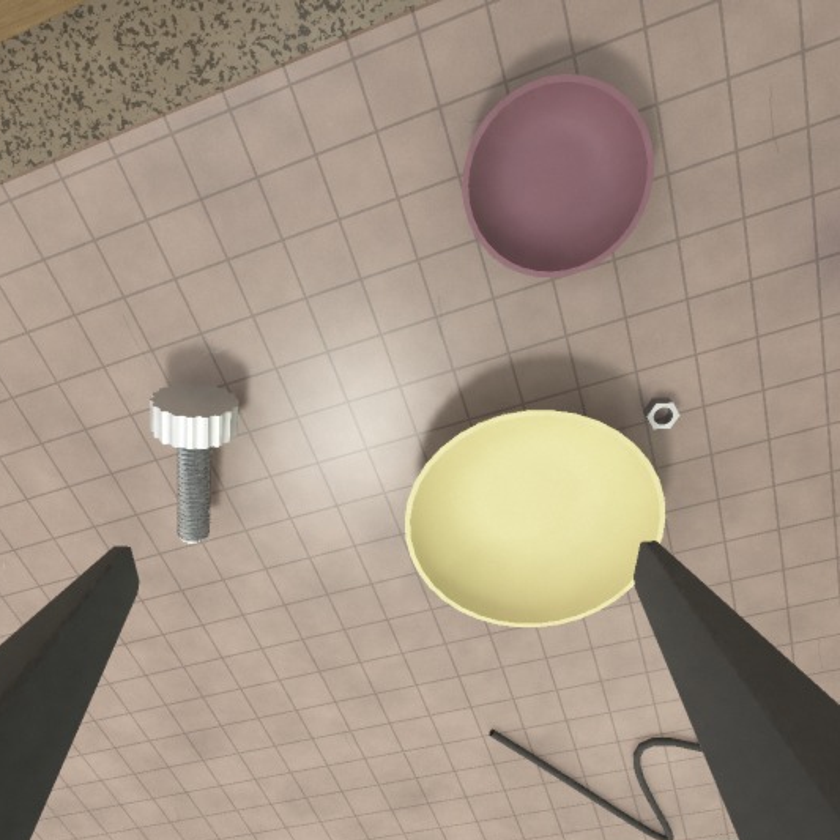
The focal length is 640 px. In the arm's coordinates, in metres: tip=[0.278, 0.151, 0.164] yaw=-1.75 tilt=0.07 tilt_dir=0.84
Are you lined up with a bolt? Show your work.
Bolt: at (193, 427)
Going straight down, the gripper lands at: (420, 277)
Error right in the image ~ -0.121 m
Error up in the image ~ -0.071 m
Image right, in the arm's axes = (cos(yaw), sin(yaw)) = (cos(-1.75), sin(-1.75)) = (-0.178, -0.984)
Image up, in the arm's axes = (-sin(yaw), cos(yaw)) = (0.984, -0.178)
Move = error right * image right + error up * image up = -0.121 * (-0.178, -0.984) + (-0.071) * (0.984, -0.178) = (-0.048, 0.132) m
New position = tip + move = (0.278, 0.151) + (-0.048, 0.132) = (0.230, 0.283) m
Length of the move = sqrt((-0.048)**2 + 0.132**2) = 0.140 m
Lined up (within 0.02 m)? 0.140 >= 0.02, so no
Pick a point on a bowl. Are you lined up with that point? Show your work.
Bowl: at (558, 175)
Going straight down, the gripper lands at: (420, 277)
Error right in the image ~ 0.068 m
Error up in the image ~ 0.051 m
Image right, in the arm's axes = (cos(yaw), sin(yaw)) = (cos(-1.75), sin(-1.75)) = (-0.178, -0.984)
Image up, in the arm's axes = (-sin(yaw), cos(yaw)) = (0.984, -0.178)
Move = error right * image right + error up * image up = 0.068 * (-0.178, -0.984) + 0.051 * (0.984, -0.178) = (0.038, -0.076) m
New position = tip + move = (0.278, 0.151) + (0.038, -0.076) = (0.316, 0.075) m
Length of the move = sqrt(0.038**2 + (-0.076)**2) = 0.085 m
Lined up (within 0.02 m)? 0.085 >= 0.02, so no
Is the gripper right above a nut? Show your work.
Nut: at (667, 418)
Going straight down, the gripper lands at: (420, 277)
Error right in the image ~ 0.144 m
Error up in the image ~ -0.080 m
Image right, in the arm's axes = (cos(yaw), sin(yaw)) = (cos(-1.75), sin(-1.75)) = (-0.178, -0.984)
Image up, in the arm's axes = (-sin(yaw), cos(yaw)) = (0.984, -0.178)
Move = error right * image right + error up * image up = 0.144 * (-0.178, -0.984) + (-0.080) * (0.984, -0.178) = (-0.104, -0.127) m
New position = tip + move = (0.278, 0.151) + (-0.104, -0.127) = (0.174, 0.024) m
Length of the move = sqrt((-0.104)**2 + (-0.127)**2) = 0.164 m
Lined up (within 0.02 m)? 0.164 >= 0.02, so no
